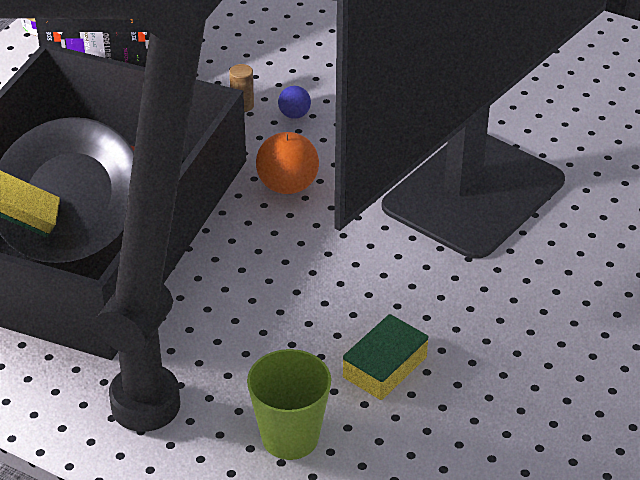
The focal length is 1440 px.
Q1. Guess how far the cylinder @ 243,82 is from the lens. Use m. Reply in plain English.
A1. Along the camera's viewing axis, the cylinder @ 243,82 is 2.02 m out.

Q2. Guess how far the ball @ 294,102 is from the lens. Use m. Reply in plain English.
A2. Along the camera's viewing axis, the ball @ 294,102 is 2.01 m out.

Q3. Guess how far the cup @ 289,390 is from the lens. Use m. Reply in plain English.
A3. Along the camera's viewing axis, the cup @ 289,390 is 1.61 m out.

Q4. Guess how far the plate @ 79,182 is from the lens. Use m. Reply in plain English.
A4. Along the camera's viewing axis, the plate @ 79,182 is 1.83 m out.

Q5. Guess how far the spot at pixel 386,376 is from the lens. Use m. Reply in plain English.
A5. Along the camera's viewing axis, the spot at pixel 386,376 is 1.64 m out.

